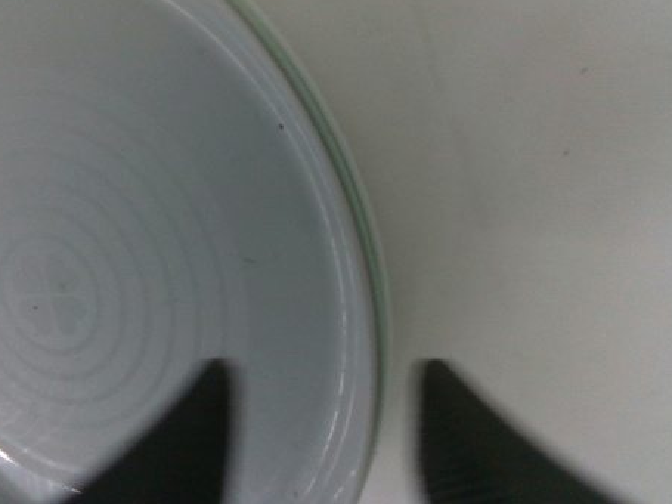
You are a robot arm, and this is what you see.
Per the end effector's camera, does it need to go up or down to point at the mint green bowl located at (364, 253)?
Up
